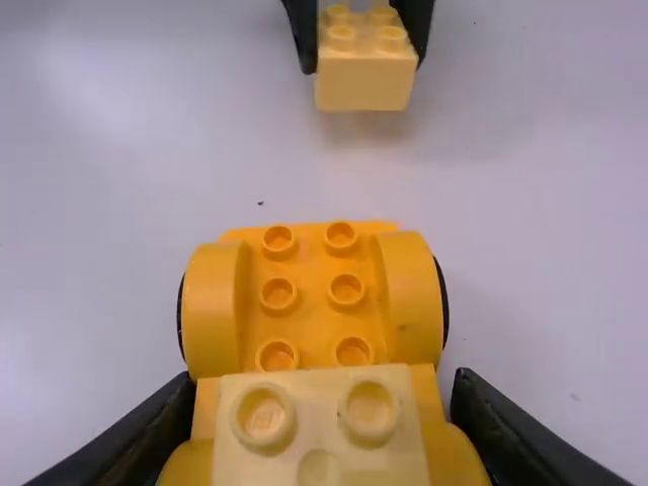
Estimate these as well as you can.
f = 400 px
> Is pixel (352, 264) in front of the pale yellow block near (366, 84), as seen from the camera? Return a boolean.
True
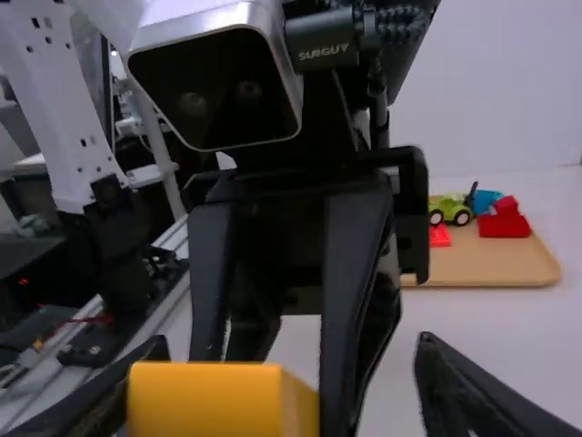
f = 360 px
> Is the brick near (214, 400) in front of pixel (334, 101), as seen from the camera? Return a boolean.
True
